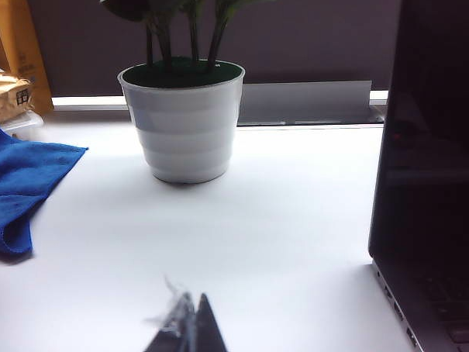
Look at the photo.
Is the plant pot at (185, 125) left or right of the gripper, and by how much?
Probably 0.041 m to the left.
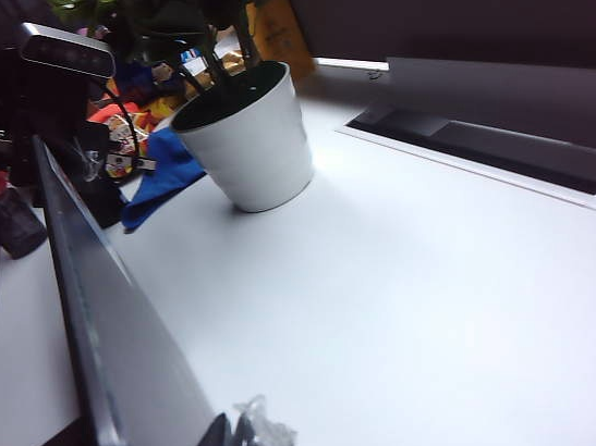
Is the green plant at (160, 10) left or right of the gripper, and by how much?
Probably 0.103 m to the left.
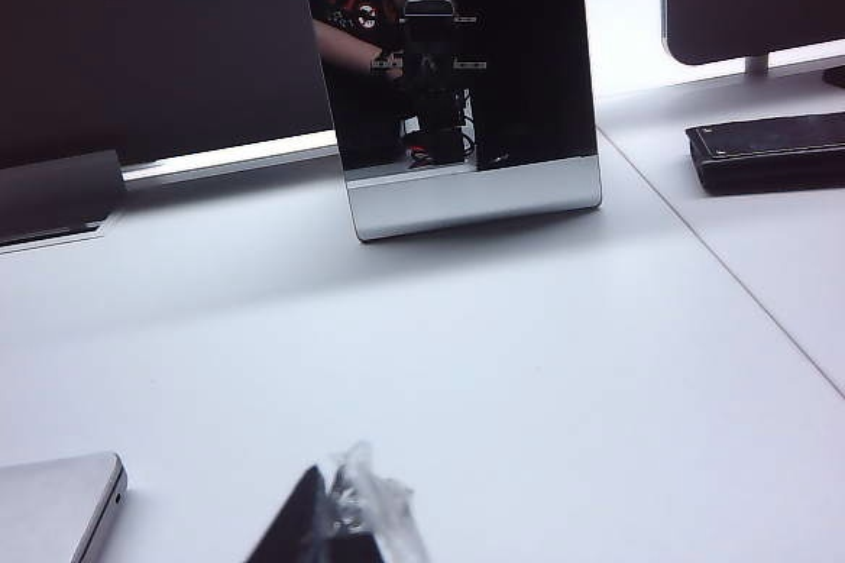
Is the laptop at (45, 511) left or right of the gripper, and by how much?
Probably 0.154 m to the left.
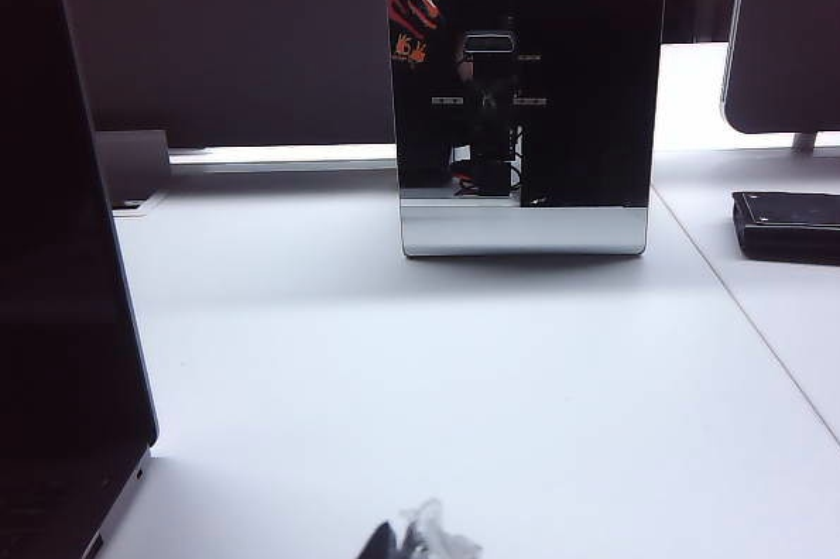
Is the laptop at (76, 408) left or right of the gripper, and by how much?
Probably 0.175 m to the left.
